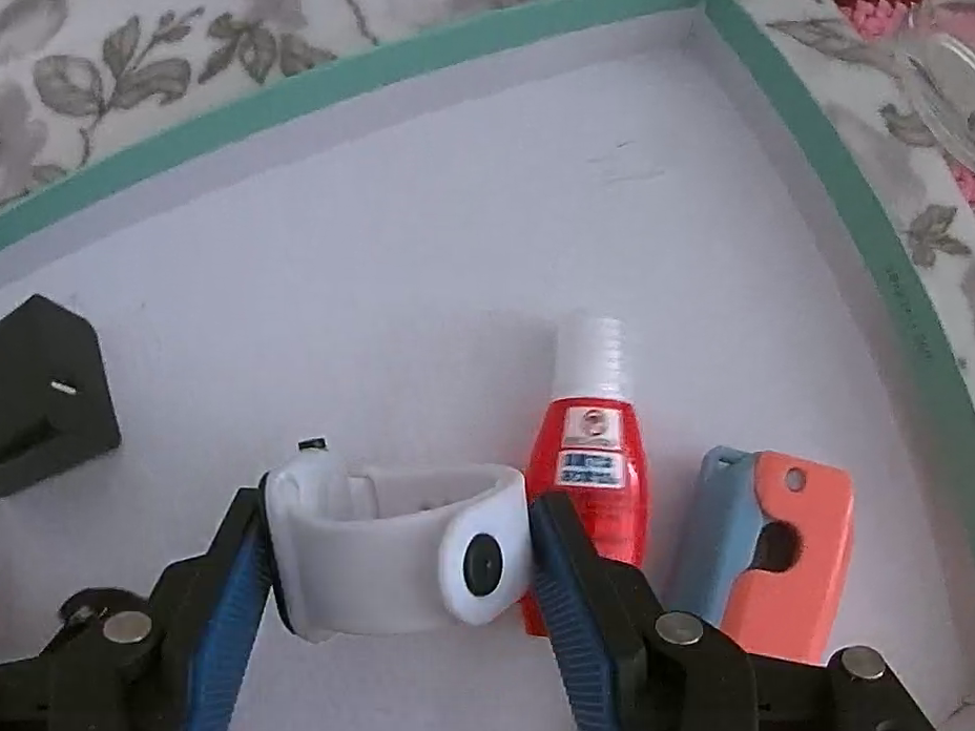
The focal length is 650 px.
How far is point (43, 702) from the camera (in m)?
0.063
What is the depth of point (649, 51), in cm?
18.1
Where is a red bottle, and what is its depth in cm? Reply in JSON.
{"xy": [590, 455], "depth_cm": 12.9}
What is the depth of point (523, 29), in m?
0.167
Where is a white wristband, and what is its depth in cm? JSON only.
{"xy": [380, 549], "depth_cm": 8.9}
